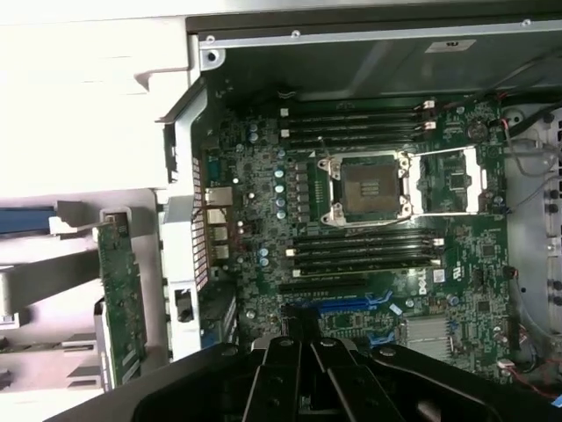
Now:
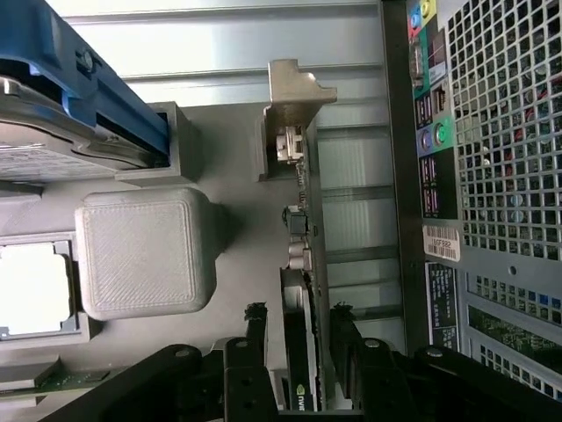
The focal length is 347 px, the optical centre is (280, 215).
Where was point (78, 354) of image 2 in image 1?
[16, 335]
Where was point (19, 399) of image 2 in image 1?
out of view
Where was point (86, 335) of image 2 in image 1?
[17, 324]
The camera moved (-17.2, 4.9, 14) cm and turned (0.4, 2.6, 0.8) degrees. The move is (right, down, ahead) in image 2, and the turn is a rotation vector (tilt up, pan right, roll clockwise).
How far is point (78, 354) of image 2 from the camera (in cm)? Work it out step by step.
Same point in image 1: (16, 335)
Lens distortion: small
Corrected for the turn = (16, 335) rotated by (-0.4, -2.6, -0.8) degrees = (-9, 346)
Shift in x = -9 - 78 = -87 px
Pixels from centre = -9 - 280 = -289 px
Depth = (focal length * move right - pixels from centre * move ahead) / shift = (347 * (-17.2) - (-289) * 14) / (-87) = (-5968.4 - (-4046)) / (-87) = -1922.4 / (-87) = 22.1 cm
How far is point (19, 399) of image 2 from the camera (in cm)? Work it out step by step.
Same point in image 1: out of view, so can't triangulate
Depth: about 18.6 cm
